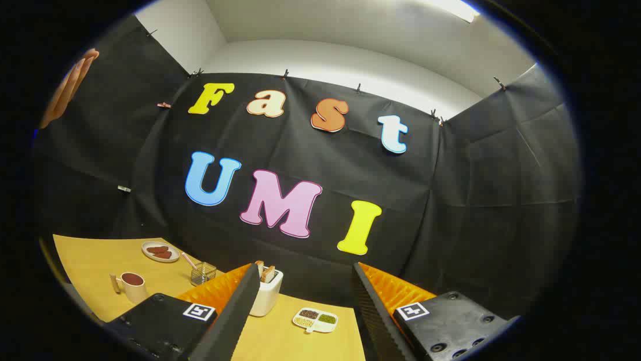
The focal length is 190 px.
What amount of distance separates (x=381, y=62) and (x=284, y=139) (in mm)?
1150

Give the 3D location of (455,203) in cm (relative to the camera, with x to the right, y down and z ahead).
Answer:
(69.6, 12.5, 79.2)

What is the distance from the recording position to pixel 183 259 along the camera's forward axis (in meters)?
0.687

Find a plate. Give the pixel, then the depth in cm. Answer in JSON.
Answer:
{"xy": [160, 251], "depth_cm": 60.8}

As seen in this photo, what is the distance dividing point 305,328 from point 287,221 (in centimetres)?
54.4

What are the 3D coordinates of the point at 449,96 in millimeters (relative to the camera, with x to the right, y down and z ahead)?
(1104, -823, 1177)

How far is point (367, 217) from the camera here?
87.7 centimetres

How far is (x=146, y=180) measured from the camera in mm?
857

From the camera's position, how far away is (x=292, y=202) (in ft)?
2.868

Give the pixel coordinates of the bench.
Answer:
[88, 256]

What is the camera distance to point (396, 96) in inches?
44.28

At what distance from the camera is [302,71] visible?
3.787 ft

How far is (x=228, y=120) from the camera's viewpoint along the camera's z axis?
0.979 meters

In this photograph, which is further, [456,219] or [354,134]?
[354,134]

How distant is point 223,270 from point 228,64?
176.5 cm

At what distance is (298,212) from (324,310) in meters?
0.530

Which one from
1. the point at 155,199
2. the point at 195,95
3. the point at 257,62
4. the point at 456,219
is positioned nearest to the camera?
the point at 456,219

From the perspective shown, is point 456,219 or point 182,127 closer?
point 456,219

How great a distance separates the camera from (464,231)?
66.9 centimetres
